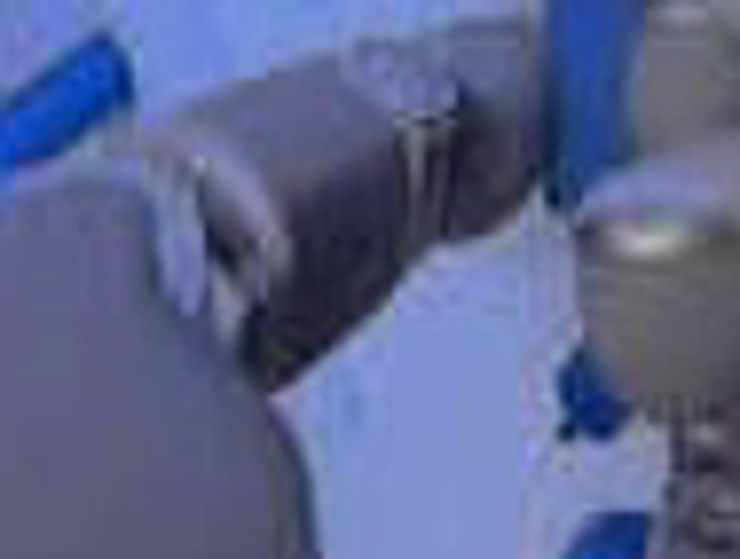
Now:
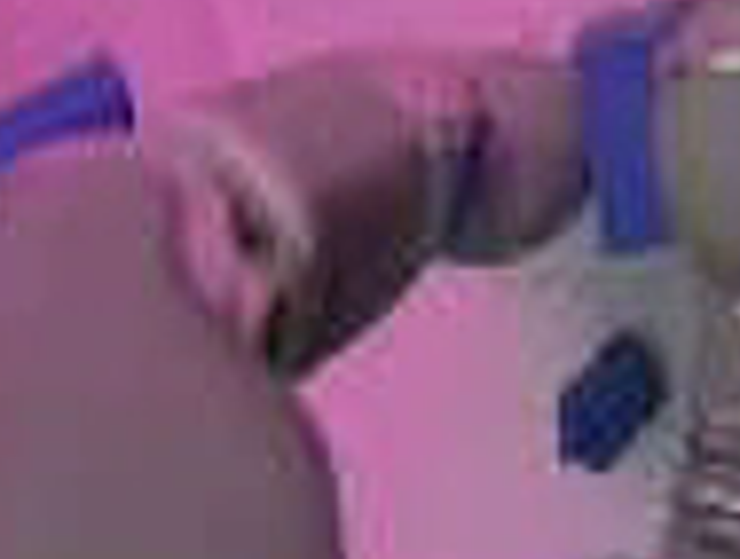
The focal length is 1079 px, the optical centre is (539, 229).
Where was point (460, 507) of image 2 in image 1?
[468, 461]
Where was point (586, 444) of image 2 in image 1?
[589, 413]
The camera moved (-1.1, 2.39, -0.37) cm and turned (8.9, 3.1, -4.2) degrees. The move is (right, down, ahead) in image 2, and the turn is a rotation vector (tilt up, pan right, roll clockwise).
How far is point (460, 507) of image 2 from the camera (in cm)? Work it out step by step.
Same point in image 1: (468, 461)
Lens distortion: too large to triangulate
Estimated depth ≈ 23.2 cm
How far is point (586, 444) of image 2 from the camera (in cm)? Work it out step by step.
Same point in image 1: (589, 413)
Lens distortion: too large to triangulate
Estimated depth ≈ 17.5 cm
